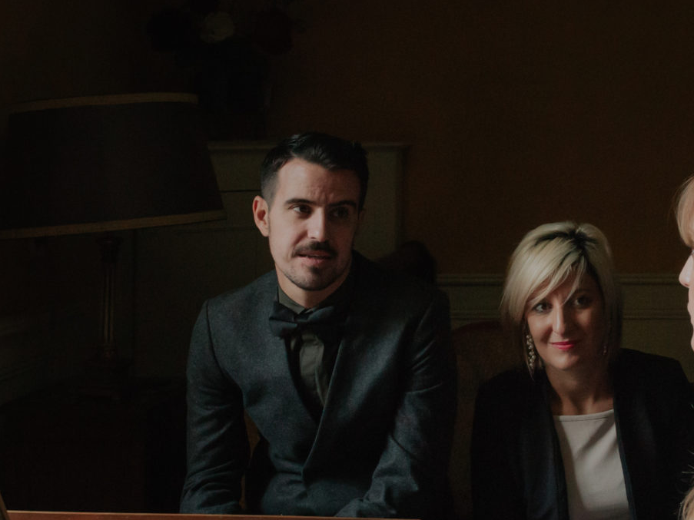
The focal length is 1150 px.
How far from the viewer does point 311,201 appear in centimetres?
213

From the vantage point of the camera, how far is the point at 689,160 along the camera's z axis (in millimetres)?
3541

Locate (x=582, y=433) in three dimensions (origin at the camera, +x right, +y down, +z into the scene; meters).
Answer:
(0.45, 0.34, 2.18)

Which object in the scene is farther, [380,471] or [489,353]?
[489,353]

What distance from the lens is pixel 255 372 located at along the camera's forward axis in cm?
220

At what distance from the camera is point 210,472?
2215 mm

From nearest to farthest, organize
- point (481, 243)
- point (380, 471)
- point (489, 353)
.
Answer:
point (380, 471)
point (489, 353)
point (481, 243)

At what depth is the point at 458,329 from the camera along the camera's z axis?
263cm

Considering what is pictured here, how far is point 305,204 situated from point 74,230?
53 centimetres

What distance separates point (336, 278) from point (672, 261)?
1731 millimetres

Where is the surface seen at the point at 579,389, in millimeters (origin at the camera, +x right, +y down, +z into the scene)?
(458, 254, 2221)

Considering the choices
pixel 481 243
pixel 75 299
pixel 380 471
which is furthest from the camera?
pixel 481 243

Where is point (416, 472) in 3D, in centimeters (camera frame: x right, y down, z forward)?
(13, 38, 205)

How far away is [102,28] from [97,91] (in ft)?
0.61

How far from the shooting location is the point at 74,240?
3.07 m

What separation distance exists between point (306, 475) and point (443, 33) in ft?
6.29

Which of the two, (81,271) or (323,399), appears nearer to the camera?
(323,399)

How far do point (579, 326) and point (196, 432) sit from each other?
0.77 metres

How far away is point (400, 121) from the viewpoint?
3668 millimetres

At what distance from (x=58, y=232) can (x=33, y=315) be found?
0.49 metres

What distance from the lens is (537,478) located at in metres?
2.15

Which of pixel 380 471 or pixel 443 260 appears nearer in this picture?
pixel 380 471

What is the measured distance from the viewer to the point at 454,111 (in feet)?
12.0
